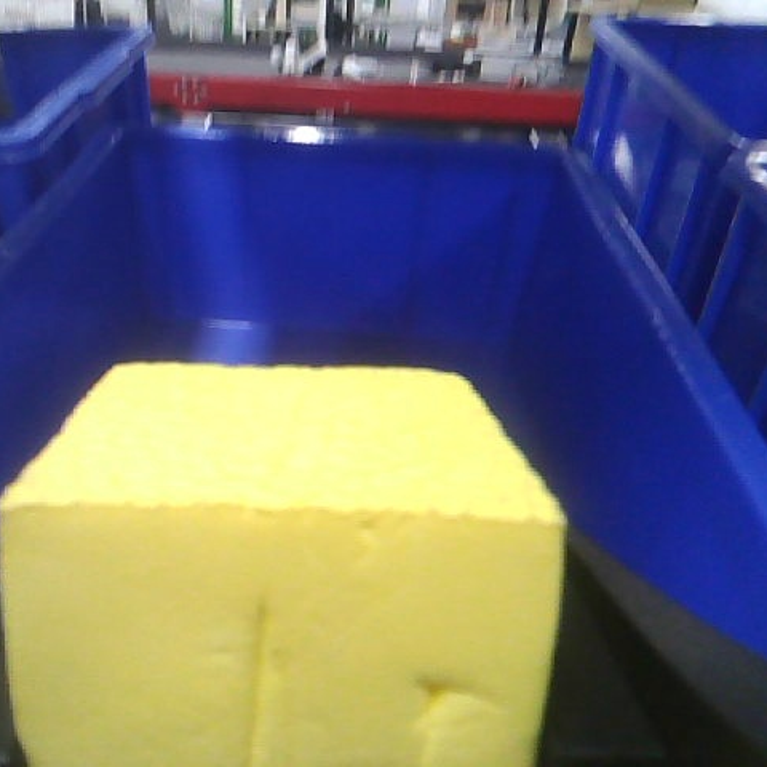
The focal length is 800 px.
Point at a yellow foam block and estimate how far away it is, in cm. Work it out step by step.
Position in the image: (269, 566)
Edges: (2, 565), (560, 565)
Apparent span = 560 - 2 = 558 px
True span ≈ 5.1 cm
Depth = focal length · true span / apparent span = 800 · 5.1 / 558 = 7.3 cm
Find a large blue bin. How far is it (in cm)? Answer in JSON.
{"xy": [176, 246], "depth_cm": 65.0}
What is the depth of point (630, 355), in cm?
39.8
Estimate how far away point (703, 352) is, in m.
0.349
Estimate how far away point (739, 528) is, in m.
0.282
